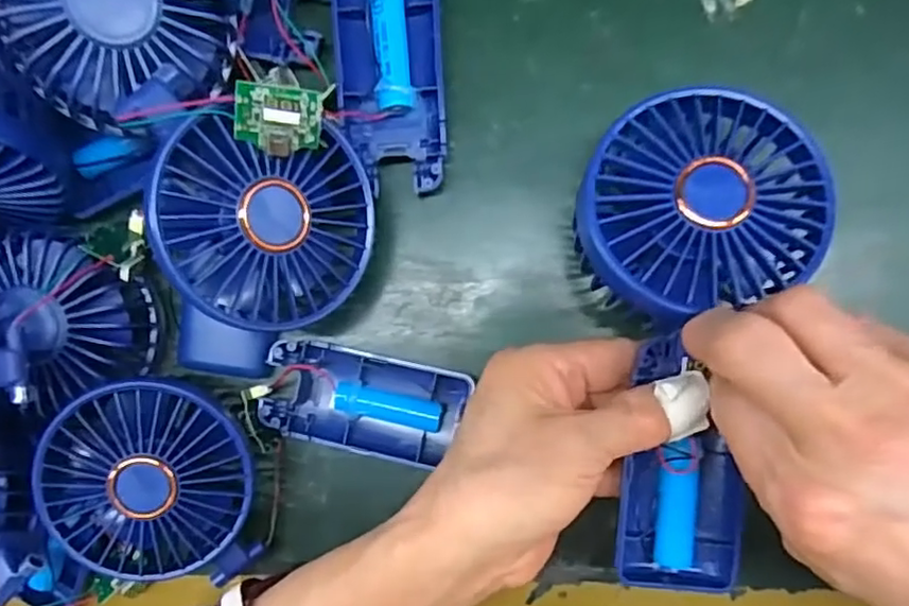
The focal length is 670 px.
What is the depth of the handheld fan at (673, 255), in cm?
24.4
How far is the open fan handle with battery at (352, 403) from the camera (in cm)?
30.3
